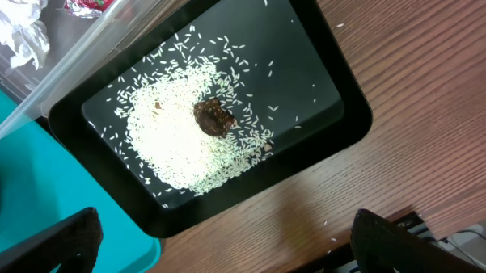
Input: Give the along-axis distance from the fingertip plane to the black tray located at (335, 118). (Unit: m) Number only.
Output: 0.185
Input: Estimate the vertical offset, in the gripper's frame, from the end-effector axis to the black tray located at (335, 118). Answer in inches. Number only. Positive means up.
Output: -1.4
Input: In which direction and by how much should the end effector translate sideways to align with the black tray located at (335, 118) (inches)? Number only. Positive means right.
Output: 4.6
